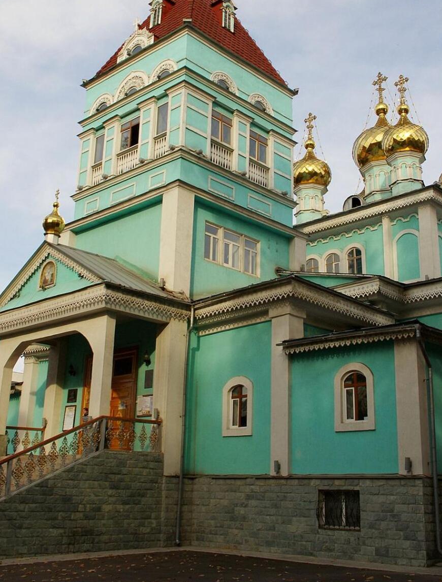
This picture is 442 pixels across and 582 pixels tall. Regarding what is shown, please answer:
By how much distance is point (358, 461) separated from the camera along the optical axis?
1377 cm

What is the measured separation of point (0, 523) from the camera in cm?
1341

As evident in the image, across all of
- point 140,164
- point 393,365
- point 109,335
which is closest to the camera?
point 393,365

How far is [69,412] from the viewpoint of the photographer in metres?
19.8

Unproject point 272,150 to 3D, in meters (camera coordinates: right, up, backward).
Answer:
(1.60, 4.41, -22.13)

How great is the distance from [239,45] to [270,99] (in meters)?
2.05

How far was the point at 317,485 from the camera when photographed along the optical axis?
14272mm

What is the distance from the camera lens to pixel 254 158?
21537 mm

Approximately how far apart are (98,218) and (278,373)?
8.27 m

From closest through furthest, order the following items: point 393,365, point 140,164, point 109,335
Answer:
point 393,365, point 109,335, point 140,164

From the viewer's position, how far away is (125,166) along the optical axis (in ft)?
68.5

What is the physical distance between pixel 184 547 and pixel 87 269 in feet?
21.6

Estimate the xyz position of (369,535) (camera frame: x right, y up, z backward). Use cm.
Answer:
(269, -443, -1315)

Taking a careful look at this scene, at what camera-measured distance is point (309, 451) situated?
14673mm

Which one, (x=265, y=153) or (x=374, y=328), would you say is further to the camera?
(x=265, y=153)

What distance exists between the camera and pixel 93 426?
51.2ft

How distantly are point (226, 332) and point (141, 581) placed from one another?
7455 millimetres

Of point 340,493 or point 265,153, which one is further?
point 265,153

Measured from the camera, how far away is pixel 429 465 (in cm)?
1298

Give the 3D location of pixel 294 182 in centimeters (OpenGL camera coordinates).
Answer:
(367, 542, -3529)

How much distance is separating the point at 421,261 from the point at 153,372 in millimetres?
11118

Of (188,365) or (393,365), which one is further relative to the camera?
(188,365)

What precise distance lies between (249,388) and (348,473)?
3.30 meters
